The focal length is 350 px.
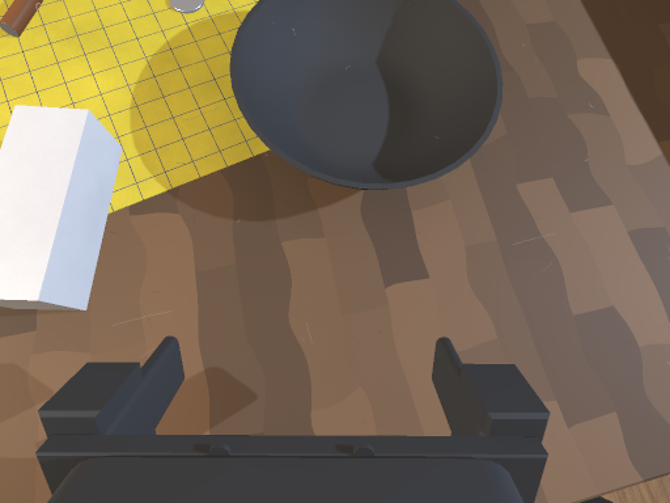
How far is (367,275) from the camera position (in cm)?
19.5

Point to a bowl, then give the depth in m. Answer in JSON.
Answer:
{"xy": [367, 87], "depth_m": 0.226}

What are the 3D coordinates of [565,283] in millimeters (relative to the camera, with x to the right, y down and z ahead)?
(133, 18, 201)

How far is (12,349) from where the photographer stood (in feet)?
0.563

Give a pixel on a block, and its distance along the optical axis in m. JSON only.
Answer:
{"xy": [52, 206], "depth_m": 0.159}

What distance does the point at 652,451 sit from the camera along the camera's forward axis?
178 millimetres

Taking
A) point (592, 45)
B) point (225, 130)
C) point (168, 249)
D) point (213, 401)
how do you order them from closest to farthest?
point (213, 401), point (168, 249), point (225, 130), point (592, 45)

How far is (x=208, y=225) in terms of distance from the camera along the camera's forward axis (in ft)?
0.645

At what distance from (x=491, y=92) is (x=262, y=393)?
0.652 feet

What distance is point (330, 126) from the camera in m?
0.215

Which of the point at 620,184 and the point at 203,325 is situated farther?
the point at 620,184

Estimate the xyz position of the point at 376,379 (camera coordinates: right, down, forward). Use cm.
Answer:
(2.1, 6.5, 17.9)

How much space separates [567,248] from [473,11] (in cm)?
18.5

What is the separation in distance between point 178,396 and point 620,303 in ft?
0.802

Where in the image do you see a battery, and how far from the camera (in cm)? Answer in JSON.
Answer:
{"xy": [18, 16], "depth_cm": 21.8}

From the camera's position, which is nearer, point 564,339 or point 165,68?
point 564,339

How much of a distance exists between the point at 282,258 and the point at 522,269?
138mm

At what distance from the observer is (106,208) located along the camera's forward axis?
0.192 meters

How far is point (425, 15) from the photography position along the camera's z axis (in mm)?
214

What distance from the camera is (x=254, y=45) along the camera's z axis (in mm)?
196
